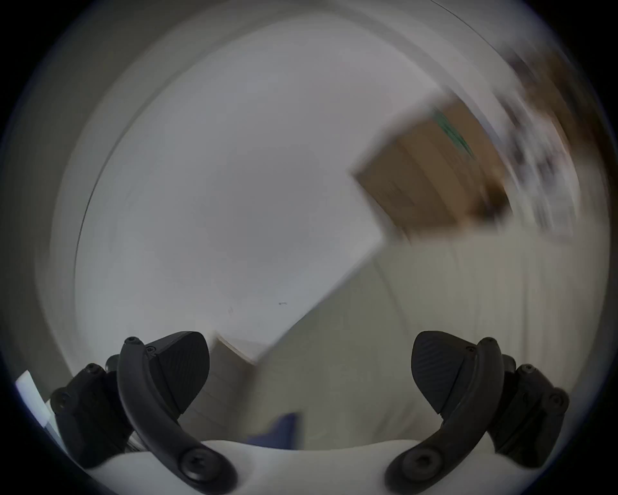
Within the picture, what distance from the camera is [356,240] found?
46.29 inches

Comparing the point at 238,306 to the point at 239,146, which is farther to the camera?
the point at 238,306

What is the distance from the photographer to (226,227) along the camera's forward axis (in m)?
1.118

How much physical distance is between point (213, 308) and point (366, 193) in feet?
4.434

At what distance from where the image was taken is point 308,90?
101.5 centimetres

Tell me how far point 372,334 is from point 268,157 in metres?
1.128

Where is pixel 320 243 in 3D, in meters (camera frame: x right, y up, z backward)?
(0.072, 0.030, -1.170)

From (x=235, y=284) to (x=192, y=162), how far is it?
3.046ft

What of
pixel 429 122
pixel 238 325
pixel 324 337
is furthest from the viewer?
pixel 238 325

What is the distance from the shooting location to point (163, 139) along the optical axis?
0.996m

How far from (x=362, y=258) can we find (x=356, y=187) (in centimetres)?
48.9

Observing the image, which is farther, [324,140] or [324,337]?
[324,140]

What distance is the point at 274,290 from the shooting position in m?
1.192

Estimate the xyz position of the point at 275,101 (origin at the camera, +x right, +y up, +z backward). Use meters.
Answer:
(-0.241, 1.038, -1.020)

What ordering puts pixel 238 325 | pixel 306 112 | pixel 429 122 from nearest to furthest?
pixel 429 122 → pixel 306 112 → pixel 238 325

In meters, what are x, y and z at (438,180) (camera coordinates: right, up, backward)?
(0.488, 0.254, -0.546)

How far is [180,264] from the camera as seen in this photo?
112.4cm

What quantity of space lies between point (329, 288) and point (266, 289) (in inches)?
16.63

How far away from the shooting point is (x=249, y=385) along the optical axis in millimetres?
959

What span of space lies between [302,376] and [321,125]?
1.498 meters

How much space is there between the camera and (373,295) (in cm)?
68.2

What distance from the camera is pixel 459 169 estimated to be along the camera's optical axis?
534mm
